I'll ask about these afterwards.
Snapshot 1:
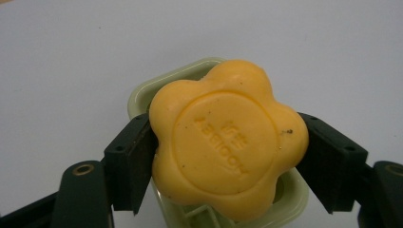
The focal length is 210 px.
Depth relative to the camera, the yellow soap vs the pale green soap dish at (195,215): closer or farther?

closer

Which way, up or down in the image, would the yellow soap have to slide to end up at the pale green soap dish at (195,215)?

down

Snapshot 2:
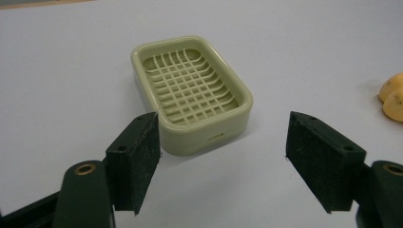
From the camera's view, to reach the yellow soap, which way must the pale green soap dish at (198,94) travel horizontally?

right

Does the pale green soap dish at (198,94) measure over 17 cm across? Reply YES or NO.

NO

